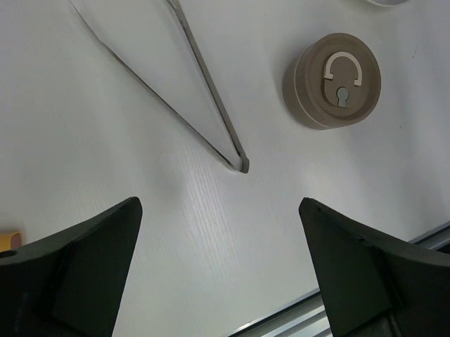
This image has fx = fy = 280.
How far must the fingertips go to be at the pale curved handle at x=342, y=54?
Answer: ~29.0 centimeters
